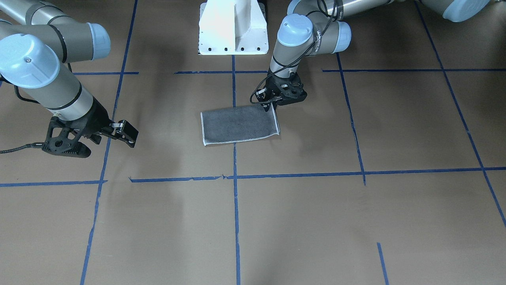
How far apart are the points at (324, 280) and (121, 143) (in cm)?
71.9
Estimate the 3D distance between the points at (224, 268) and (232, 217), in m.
0.136
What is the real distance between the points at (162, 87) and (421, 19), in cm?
108.9
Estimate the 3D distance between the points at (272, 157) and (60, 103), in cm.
56.6
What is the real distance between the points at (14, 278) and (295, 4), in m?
1.044
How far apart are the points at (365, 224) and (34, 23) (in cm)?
90.5
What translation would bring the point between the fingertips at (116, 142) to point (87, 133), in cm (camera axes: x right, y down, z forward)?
0.3, -1.8, -12.4
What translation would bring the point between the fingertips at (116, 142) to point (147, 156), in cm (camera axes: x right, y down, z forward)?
1.7, 4.3, 15.6
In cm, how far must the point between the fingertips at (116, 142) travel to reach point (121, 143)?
18.1
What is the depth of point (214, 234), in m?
0.763
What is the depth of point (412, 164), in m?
0.880
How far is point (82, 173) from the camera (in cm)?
81.6
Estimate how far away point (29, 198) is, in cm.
78.1
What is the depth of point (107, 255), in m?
0.733
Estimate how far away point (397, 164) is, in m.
0.878
